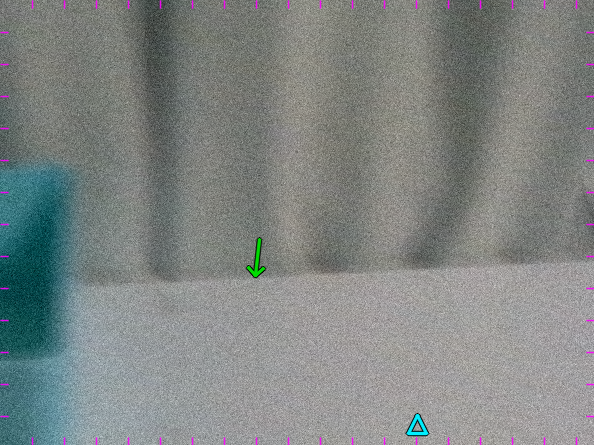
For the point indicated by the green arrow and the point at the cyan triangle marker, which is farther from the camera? The point indicated by the green arrow
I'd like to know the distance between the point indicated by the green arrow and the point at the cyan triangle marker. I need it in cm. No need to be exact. 19 cm
